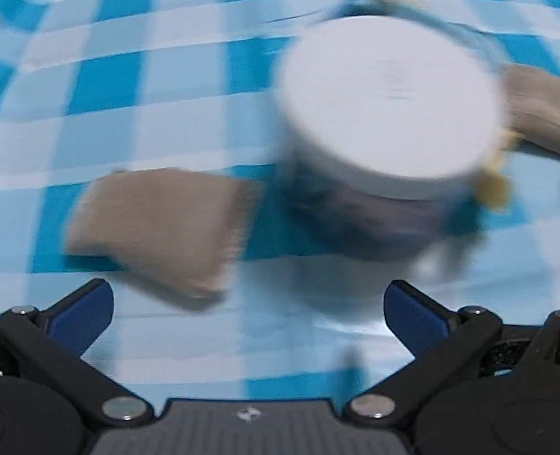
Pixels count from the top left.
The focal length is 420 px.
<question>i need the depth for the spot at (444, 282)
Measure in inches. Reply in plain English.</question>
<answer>The distance from the camera to the spot at (444, 282) is 7.7 inches.</answer>
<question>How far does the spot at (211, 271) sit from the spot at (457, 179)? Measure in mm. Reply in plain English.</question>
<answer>The direct distance between the spot at (457, 179) and the spot at (211, 271) works out to 111 millimeters.</answer>
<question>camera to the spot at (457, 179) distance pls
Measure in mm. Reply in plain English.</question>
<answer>The distance between the lens and the spot at (457, 179) is 145 millimeters.</answer>
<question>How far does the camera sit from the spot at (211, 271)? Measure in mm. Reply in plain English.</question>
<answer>From where the picture was taken, the spot at (211, 271) is about 188 millimeters away.</answer>
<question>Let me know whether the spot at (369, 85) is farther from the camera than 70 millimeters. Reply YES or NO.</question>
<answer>YES.</answer>
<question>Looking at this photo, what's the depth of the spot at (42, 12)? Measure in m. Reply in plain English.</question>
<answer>The camera is separated from the spot at (42, 12) by 0.315 meters.</answer>
